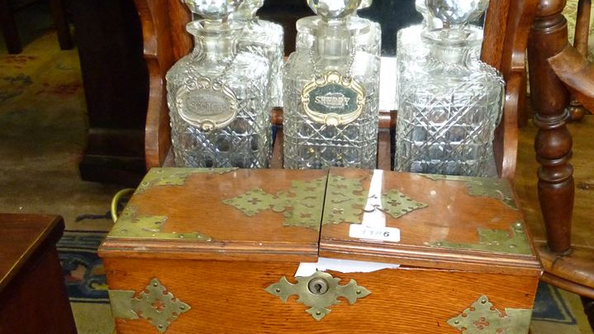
> More than 150 centimeters between the camera and the cut glass decanter at column 332, row 75? Answer in JSON.
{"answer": false}
> What's the range from the camera to the brass strapwork hinge plate at column 491, row 322 in cm? Answer in JSON.
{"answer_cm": 97.6}
> Please determine how far apart the point at column 518, row 239 and the brass strapwork hinge plate at column 491, row 322 are. (in cm) Answer in JSON.
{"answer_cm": 7.6}
> Guess how far the point at column 204, row 292 is from the lens. (in cm) Answer in JSON.
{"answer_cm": 98.4}
> Check whether the distance from the camera to the point at column 334, row 2 is below 200 centimeters. Answer in JSON.
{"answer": true}
> At what distance from the camera does the point at column 439, row 50 appear in cm? Answer in JSON.
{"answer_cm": 105.6}
